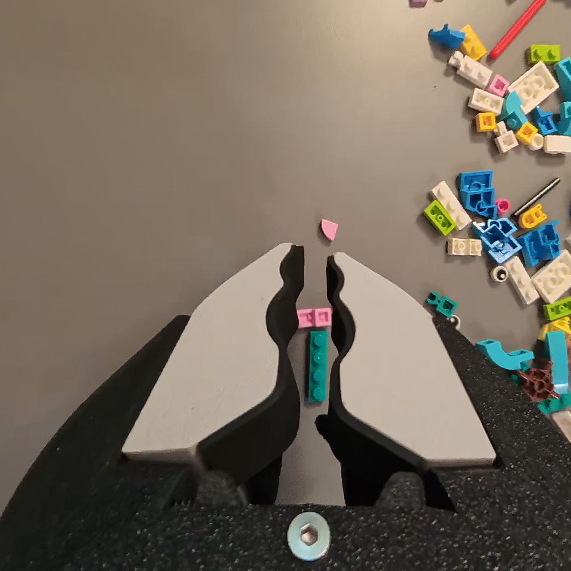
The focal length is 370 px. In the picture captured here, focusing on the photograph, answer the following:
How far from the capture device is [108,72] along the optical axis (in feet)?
0.530

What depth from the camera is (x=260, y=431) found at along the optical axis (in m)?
0.069

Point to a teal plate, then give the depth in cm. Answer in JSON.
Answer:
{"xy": [316, 365], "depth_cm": 16.7}

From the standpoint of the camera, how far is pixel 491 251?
0.173 m

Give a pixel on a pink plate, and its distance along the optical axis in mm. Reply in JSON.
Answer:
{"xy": [314, 317], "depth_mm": 166}

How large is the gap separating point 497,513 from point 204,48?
19.0 centimetres

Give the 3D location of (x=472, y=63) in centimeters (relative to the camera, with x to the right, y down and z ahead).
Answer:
(9.0, -10.7, 16.8)

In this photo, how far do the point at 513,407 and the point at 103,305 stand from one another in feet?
0.510

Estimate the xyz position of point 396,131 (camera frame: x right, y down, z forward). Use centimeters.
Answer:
(5.4, -7.4, 17.2)

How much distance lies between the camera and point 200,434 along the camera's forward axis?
0.067 meters

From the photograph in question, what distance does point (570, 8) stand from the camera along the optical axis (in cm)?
17.6

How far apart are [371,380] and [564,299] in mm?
159

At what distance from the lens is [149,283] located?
16.5cm

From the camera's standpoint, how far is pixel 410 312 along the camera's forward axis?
93 mm

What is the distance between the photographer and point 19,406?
0.162 m

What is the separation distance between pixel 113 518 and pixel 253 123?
0.507ft
